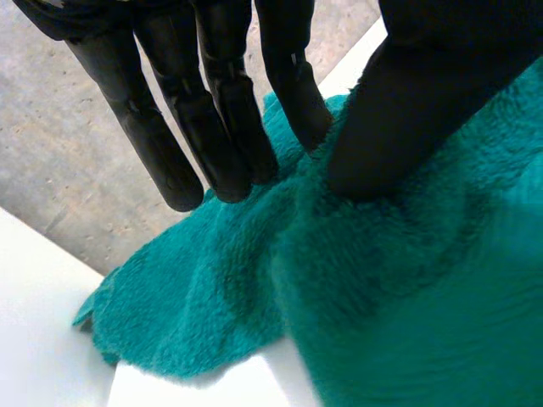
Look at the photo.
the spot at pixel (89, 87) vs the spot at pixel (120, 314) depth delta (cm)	18.2
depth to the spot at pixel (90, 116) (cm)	41.6
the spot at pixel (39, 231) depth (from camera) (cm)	41.7
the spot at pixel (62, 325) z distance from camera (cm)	29.4
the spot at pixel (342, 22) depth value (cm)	50.2
